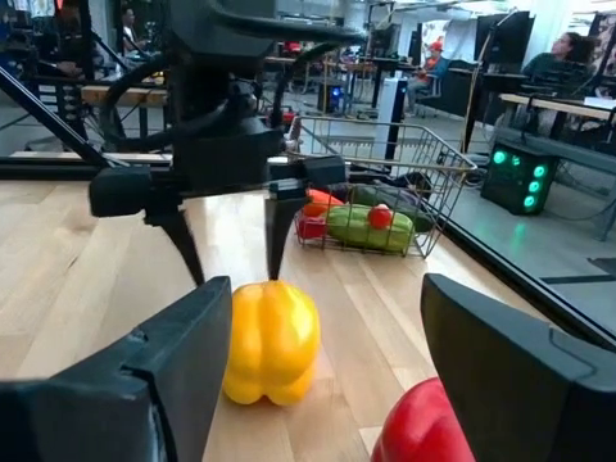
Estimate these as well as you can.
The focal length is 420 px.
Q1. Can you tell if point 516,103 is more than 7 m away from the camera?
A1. No

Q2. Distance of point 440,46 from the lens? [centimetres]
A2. 453.4 cm

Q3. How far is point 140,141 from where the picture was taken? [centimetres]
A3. 25.3 cm

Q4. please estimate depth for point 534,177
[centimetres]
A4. 339.6 cm

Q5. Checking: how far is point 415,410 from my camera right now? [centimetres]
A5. 22.3 cm

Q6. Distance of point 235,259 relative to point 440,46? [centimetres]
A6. 475.4 cm

